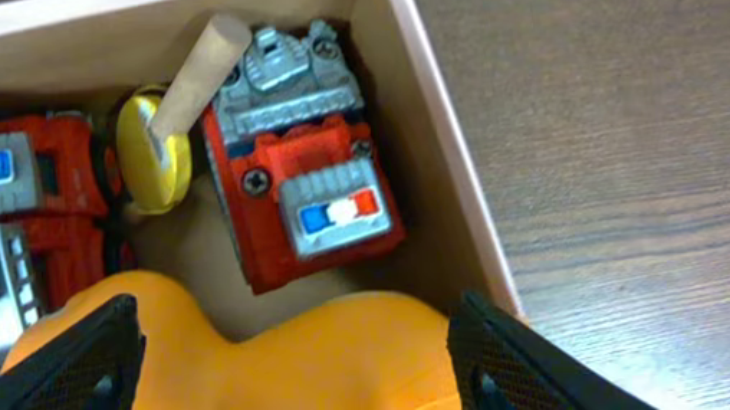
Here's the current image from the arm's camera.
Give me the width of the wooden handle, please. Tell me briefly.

Looks like 0.6 inches.

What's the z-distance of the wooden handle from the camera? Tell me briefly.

6.0 inches, roughly.

